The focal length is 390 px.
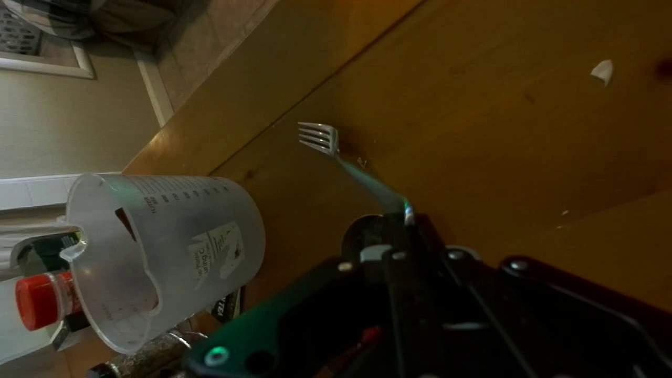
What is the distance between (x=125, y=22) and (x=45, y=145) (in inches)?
25.33

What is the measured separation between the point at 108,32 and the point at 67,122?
471 millimetres

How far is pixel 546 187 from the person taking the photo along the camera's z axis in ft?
0.712

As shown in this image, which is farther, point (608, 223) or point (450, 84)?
point (450, 84)

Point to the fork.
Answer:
[370, 181]

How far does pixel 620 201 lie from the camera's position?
7.81 inches

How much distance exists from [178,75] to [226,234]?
1.800 meters

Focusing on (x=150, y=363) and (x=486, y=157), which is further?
(x=150, y=363)

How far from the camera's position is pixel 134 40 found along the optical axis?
1.820 m

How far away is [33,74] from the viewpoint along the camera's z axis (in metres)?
1.496

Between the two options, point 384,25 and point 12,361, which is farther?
point 12,361

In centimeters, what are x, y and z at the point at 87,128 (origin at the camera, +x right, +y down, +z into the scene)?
(-102.3, -25.7, 156.7)

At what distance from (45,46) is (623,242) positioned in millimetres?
2063

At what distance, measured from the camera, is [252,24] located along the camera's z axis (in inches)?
60.04

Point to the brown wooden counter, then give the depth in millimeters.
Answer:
[499, 131], 227 millimeters

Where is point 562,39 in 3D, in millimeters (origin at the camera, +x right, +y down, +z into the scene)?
(117, -80, 202)

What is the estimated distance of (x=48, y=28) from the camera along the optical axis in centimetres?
154.9

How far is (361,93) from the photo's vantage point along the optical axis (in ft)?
0.908

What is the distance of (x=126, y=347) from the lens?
28.8cm
